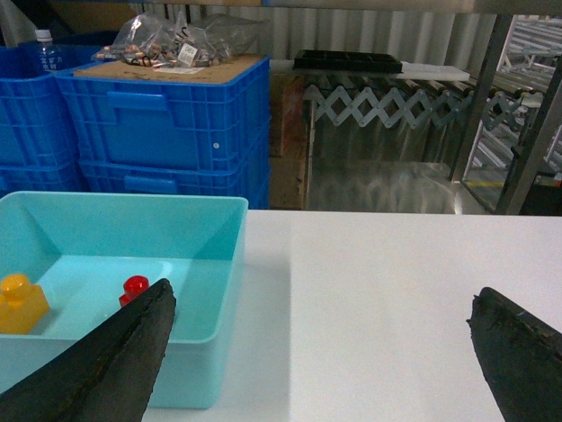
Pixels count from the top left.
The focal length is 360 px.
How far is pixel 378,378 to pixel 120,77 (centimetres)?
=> 67.3
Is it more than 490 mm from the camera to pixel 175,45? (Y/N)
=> Y
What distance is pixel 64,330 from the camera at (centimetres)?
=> 40.0
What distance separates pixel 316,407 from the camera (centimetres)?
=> 34.2
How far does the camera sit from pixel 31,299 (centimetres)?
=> 39.9
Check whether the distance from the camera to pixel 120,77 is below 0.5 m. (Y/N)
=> N
